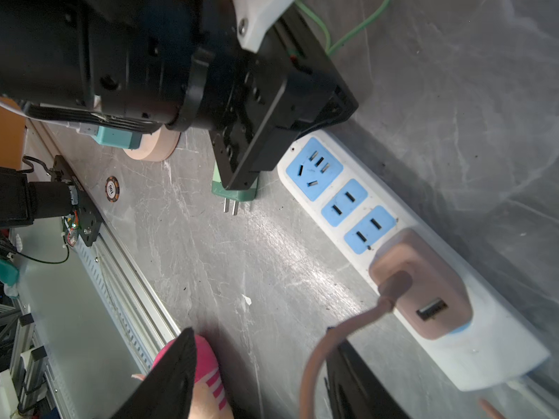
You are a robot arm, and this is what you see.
- How far do I need to slide sideways to line up with the white power strip near <491, 350>? Roughly is fine. Write numbers in words.
- thirteen centimetres to the right
